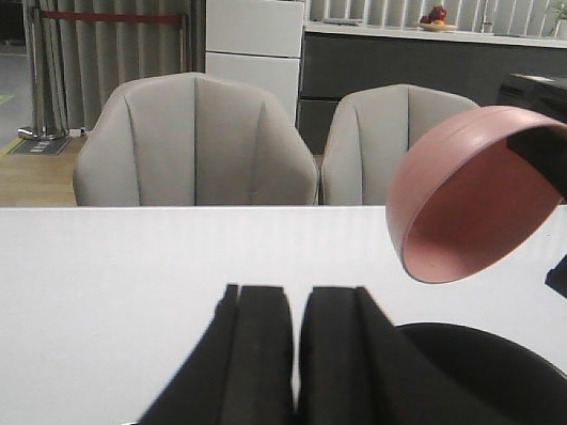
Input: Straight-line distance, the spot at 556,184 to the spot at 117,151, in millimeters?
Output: 875 millimetres
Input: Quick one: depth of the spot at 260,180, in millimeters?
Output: 1138 millimetres
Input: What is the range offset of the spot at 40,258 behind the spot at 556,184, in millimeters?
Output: 366 millimetres
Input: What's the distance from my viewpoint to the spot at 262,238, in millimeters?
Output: 791 millimetres
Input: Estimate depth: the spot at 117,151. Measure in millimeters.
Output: 1042 millimetres
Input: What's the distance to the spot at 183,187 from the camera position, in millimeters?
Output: 1149 millimetres
